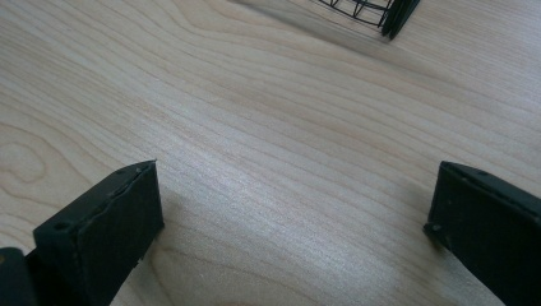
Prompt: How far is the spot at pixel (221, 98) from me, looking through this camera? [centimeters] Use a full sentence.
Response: Relative to the camera, the spot at pixel (221, 98) sits at a depth of 11.9 centimetres.

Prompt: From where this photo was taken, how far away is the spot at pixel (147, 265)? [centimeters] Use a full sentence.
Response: The spot at pixel (147, 265) is at a depth of 9.0 centimetres.

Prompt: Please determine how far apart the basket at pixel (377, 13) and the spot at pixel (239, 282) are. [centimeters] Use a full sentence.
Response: The straight-line distance between the basket at pixel (377, 13) and the spot at pixel (239, 282) is 14.3 centimetres.

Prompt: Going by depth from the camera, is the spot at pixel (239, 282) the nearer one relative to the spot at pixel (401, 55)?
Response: Yep

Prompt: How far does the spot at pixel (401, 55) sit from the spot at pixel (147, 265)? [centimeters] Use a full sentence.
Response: Measured in 3D, the distance from the spot at pixel (147, 265) to the spot at pixel (401, 55) is 13.9 centimetres.

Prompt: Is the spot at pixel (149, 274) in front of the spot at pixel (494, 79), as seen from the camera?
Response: Yep

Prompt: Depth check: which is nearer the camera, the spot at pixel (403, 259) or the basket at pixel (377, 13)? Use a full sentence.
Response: In the comparison between the spot at pixel (403, 259) and the basket at pixel (377, 13), the closer to the camera is the spot at pixel (403, 259).

